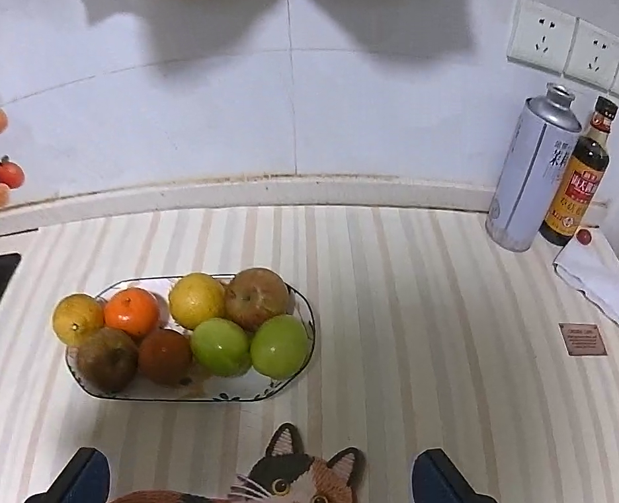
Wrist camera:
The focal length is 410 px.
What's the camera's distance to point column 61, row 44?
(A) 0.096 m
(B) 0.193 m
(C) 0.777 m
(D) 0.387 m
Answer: D
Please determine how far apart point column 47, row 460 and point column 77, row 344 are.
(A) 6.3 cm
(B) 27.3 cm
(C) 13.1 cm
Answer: C
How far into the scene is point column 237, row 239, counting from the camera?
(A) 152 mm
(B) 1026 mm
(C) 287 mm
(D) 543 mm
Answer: D
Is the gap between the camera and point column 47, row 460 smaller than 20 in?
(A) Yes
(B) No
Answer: A
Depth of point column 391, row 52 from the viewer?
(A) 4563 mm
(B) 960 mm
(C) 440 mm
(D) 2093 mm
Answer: C
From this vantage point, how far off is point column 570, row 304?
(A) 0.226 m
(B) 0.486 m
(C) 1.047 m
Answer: B
